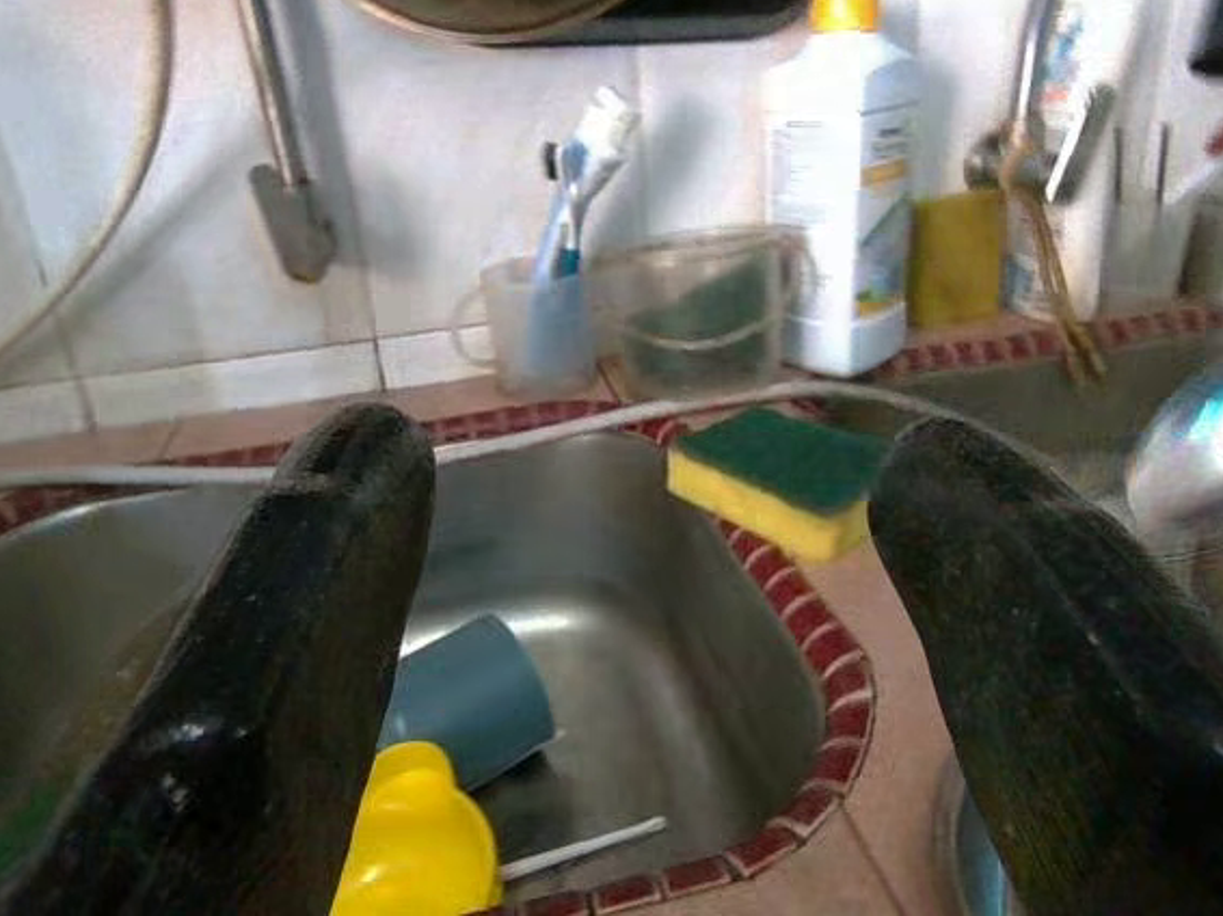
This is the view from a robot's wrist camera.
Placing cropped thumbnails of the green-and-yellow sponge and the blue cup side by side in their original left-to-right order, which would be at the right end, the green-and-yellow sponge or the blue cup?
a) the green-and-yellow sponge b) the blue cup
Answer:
a)
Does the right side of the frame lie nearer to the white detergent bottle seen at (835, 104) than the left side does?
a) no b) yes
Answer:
b)
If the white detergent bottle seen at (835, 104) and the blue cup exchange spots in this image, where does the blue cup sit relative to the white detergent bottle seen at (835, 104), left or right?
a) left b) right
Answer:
b)
